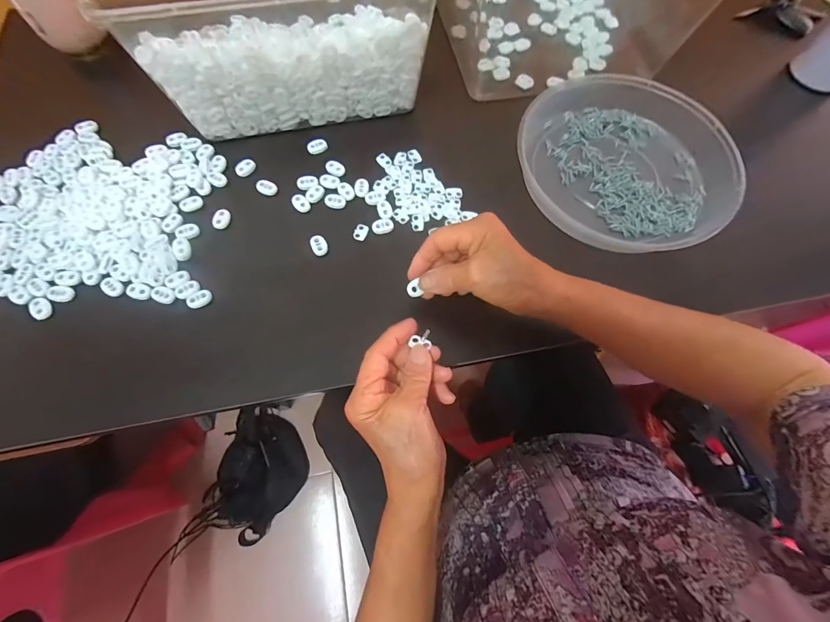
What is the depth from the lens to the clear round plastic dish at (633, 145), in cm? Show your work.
Edges: (519, 164), (744, 164)
Actual size parallel to the image plane ≈ 25.1 cm
Size in pixels = 744 − 519 = 225 px
Focal length ≈ 360 px
Depth = focal length × actual size ÷ size in pixels = 360 × 25.1 ÷ 225 = 40.2 cm
